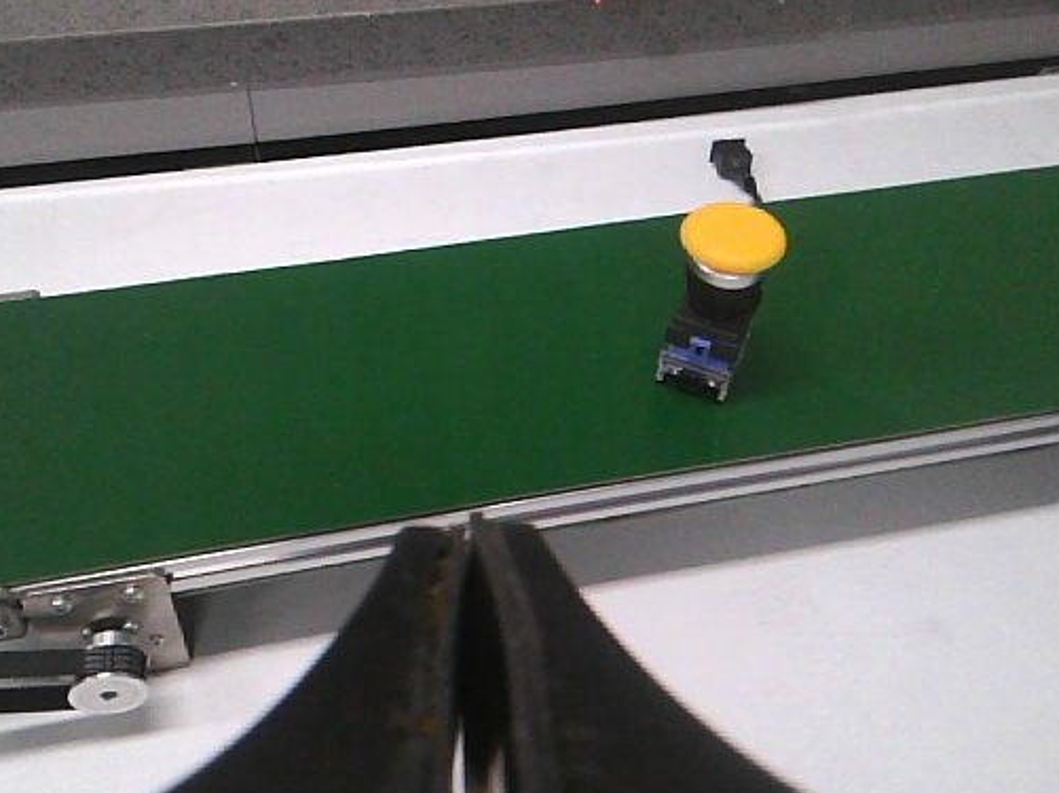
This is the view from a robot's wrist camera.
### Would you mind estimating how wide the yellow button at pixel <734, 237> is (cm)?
3.7

